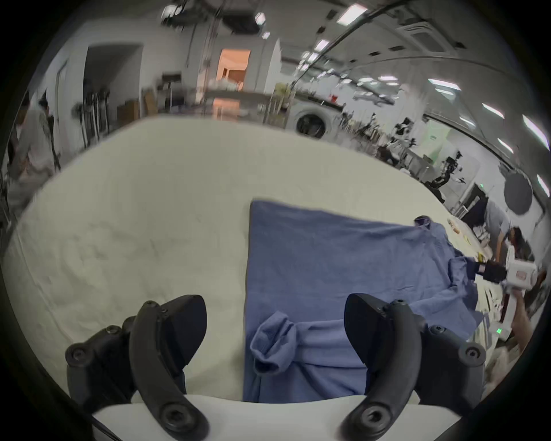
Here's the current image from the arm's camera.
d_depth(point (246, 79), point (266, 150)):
4.024m
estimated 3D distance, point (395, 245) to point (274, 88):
7.829m
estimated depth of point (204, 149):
0.406m
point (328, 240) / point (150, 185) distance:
0.350m
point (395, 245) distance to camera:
0.286m
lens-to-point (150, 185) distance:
0.255m
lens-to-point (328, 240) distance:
0.256m
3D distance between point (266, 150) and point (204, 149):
0.191m
